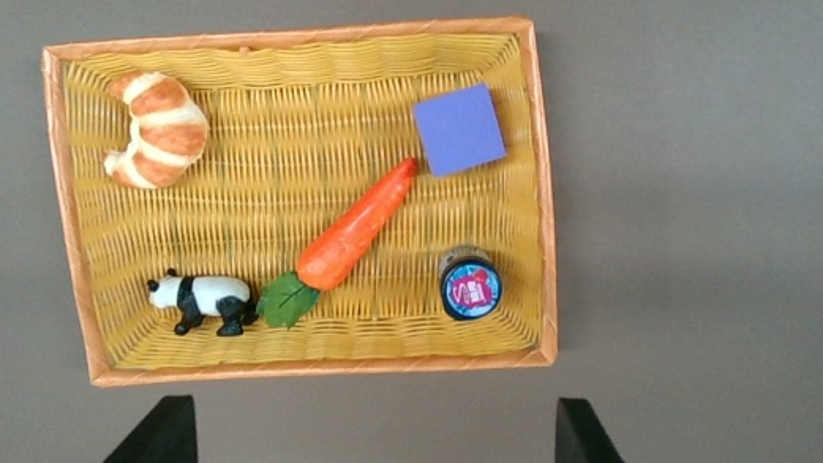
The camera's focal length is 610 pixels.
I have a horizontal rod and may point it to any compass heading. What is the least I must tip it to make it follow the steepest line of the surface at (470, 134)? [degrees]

2

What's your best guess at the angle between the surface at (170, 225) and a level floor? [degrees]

3

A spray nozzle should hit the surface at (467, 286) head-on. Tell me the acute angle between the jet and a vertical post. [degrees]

4

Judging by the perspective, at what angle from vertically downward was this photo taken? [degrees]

9

